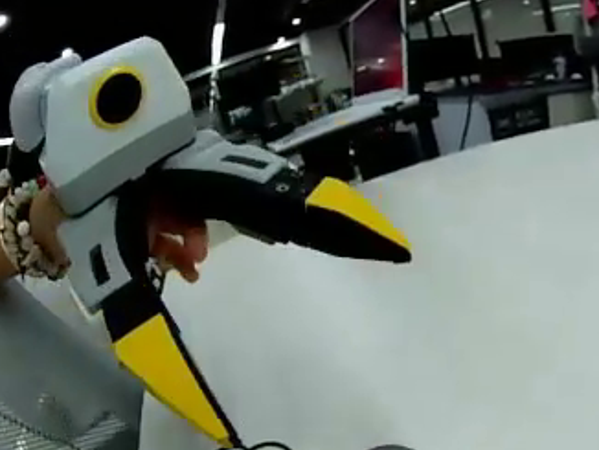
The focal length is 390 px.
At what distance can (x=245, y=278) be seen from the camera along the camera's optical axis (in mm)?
432

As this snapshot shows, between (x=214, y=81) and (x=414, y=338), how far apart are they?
5489 mm

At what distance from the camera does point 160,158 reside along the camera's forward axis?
18.2cm

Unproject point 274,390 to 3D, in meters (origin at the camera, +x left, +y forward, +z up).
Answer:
(0.020, 0.237, -0.105)

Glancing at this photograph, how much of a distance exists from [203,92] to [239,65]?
0.609 meters

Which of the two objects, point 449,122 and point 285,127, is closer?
point 285,127

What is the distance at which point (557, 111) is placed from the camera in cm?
182.7

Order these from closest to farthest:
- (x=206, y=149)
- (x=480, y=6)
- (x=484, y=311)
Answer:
(x=206, y=149), (x=484, y=311), (x=480, y=6)

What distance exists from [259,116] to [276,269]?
138.88 inches

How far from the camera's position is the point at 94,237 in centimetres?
15.3

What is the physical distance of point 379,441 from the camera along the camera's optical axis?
16.8 cm

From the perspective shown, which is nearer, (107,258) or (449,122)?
(107,258)

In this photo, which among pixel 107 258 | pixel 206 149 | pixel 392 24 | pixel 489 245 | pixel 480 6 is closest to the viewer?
pixel 107 258

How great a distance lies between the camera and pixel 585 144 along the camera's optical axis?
54.1cm

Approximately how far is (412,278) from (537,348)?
0.434 ft

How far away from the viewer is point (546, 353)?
0.575 feet

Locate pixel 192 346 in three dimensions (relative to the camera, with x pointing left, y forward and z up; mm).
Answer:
(102, 335, -103)

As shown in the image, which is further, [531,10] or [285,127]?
[531,10]

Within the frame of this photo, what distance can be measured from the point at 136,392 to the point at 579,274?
37.8cm

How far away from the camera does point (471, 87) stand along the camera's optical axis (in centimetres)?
226.3

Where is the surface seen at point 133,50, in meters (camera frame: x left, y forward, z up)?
(0.078, 0.151, 0.080)

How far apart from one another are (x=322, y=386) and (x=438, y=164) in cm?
50.9

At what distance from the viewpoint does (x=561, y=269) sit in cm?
24.3
